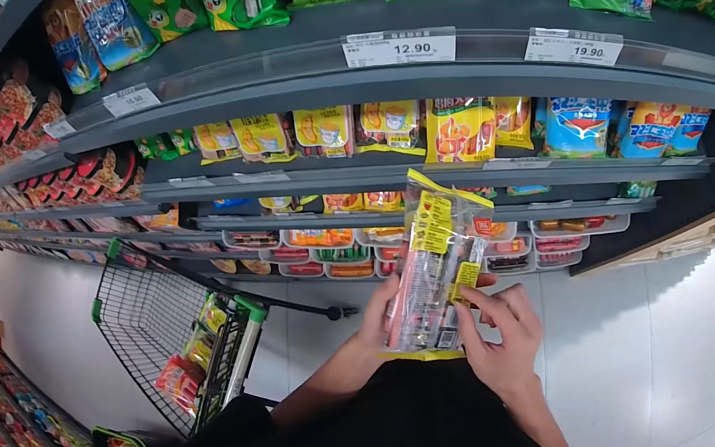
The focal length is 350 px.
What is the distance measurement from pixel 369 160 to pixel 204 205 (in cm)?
54.1

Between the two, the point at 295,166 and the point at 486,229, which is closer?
the point at 486,229

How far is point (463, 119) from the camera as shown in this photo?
46.5cm

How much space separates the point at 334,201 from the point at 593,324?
52.55 inches

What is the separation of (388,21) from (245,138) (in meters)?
0.315

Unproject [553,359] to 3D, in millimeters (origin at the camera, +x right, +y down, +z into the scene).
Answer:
(837, 626, 1259)

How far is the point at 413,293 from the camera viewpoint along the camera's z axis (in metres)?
0.357

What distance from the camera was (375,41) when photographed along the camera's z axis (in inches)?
10.60

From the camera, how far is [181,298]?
1.249m

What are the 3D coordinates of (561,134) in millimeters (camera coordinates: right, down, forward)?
(298, -130, 432)

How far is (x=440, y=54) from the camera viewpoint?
276 mm

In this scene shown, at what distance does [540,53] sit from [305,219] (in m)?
0.605

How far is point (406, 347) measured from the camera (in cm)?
36.2

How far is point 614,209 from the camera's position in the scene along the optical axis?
24.50 inches

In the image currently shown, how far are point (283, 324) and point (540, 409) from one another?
55.38 inches

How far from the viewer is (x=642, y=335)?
3.779 feet

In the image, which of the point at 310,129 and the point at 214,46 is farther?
the point at 310,129

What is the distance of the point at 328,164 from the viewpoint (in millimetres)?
559

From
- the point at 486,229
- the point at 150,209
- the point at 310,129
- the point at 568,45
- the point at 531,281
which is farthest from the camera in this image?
the point at 531,281

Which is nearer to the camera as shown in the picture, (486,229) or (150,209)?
(486,229)

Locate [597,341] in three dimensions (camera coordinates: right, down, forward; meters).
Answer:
(1.053, 0.571, 1.218)

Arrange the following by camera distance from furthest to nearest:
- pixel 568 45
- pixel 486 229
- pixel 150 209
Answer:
pixel 150 209 → pixel 486 229 → pixel 568 45

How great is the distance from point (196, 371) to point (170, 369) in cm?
9.3
